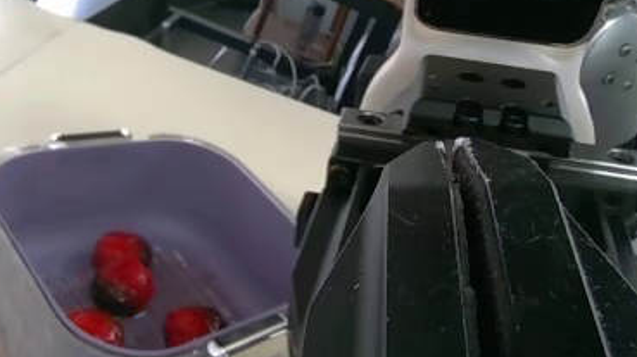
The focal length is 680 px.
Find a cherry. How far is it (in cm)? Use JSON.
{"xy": [94, 318], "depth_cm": 32.2}
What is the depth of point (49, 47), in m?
0.595
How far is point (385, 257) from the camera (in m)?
0.066
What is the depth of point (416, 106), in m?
0.153
